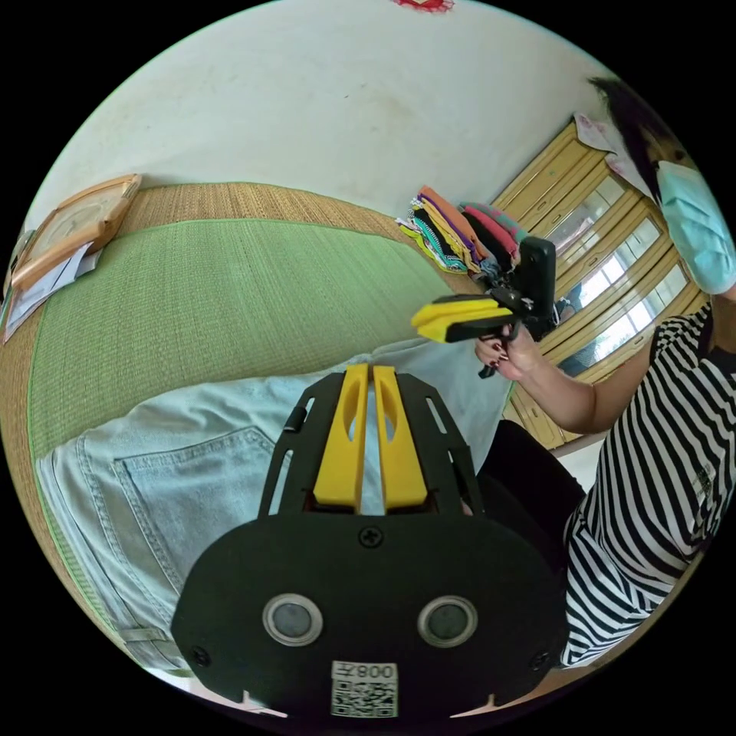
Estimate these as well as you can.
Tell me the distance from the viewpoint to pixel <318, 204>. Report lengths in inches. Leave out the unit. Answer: 18.0
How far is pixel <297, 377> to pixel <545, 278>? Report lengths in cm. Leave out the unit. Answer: 28.5
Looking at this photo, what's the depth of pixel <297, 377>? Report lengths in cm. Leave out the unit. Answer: 21.3
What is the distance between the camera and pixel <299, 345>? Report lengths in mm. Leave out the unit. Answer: 243
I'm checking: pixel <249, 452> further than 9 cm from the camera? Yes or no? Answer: Yes.
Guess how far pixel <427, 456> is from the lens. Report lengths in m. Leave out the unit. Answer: 0.073
